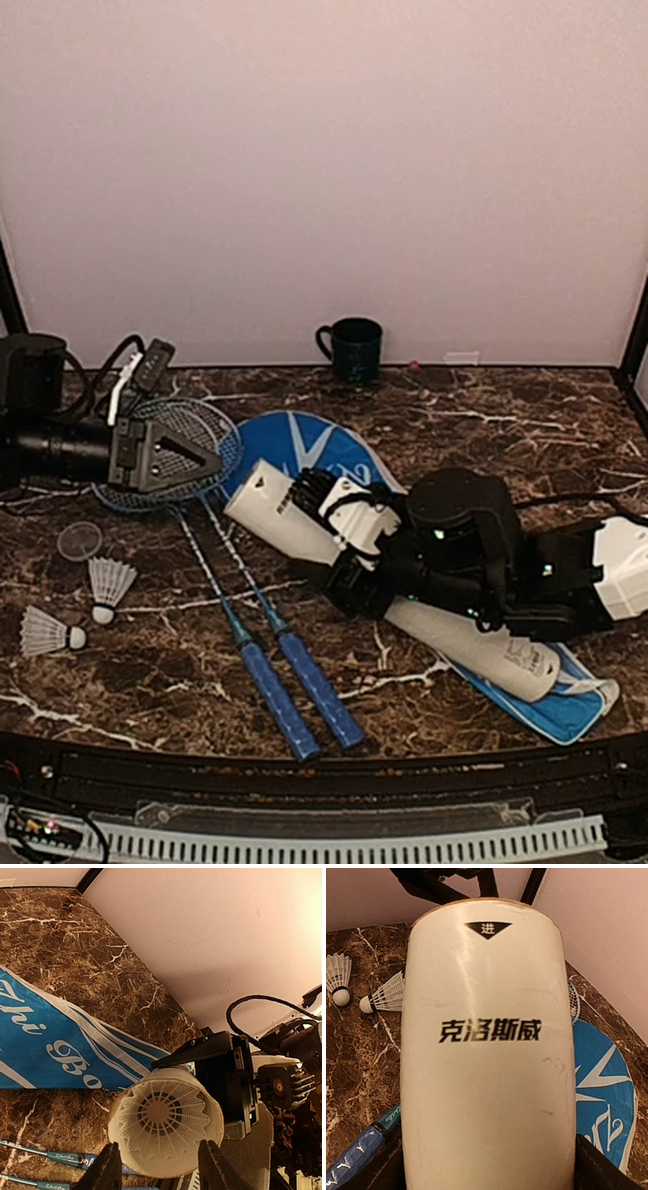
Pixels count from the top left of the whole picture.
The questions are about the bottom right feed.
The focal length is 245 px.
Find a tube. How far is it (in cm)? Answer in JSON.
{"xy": [489, 1068], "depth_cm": 5.9}
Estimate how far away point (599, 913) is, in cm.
56.6
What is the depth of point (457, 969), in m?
0.062
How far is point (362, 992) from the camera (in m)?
0.363
